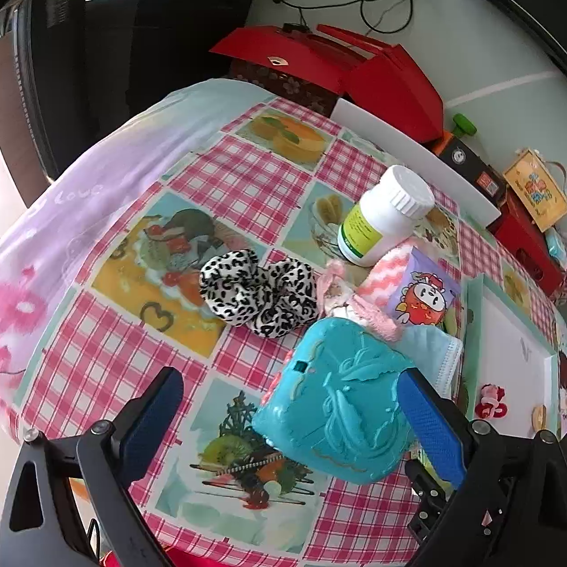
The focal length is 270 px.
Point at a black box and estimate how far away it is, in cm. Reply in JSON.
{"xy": [468, 161], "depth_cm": 39.3}
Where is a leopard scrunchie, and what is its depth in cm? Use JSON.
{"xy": [257, 291], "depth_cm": 19.5}
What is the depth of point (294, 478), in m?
0.17
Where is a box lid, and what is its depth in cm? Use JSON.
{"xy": [512, 357], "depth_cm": 30.0}
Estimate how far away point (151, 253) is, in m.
0.20
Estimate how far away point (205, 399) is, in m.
0.18
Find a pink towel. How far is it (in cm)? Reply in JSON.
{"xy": [382, 277], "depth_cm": 22.8}
